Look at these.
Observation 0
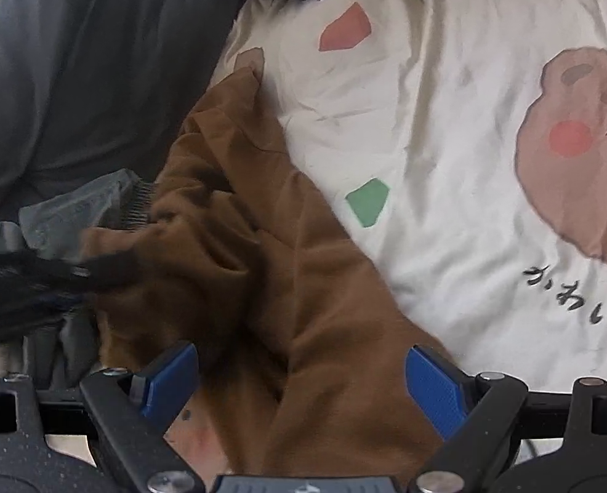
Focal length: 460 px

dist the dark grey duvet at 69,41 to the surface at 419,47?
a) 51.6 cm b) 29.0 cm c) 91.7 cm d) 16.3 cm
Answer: a)
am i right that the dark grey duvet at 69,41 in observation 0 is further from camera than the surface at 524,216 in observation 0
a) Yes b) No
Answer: a)
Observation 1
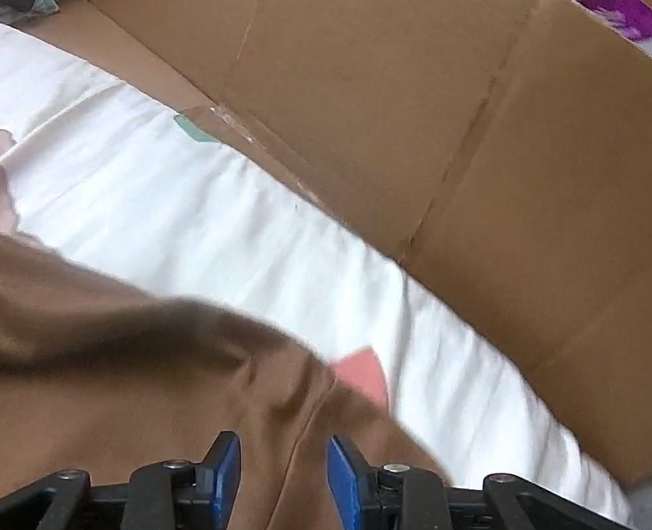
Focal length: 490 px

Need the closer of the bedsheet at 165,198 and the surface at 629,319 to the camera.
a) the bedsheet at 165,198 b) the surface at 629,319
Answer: b)
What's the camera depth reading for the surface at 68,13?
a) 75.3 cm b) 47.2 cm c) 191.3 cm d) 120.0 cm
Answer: b)
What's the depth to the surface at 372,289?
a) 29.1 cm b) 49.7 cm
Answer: a)
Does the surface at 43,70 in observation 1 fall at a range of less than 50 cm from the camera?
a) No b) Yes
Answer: b)
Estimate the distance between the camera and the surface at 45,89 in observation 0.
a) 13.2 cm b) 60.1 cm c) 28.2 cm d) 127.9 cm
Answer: b)
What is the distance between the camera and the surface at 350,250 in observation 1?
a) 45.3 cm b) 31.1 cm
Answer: b)
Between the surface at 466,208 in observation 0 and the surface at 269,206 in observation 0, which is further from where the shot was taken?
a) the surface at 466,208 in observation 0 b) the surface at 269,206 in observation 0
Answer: b)
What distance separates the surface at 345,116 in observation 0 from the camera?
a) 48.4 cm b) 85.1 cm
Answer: a)
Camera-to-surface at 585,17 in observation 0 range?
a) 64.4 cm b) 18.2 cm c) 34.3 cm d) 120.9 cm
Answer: c)
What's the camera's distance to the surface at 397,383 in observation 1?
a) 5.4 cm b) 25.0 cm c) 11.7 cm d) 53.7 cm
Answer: b)
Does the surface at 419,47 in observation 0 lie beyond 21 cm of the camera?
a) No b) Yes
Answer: b)
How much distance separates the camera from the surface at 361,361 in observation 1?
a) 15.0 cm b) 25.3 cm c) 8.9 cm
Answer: b)
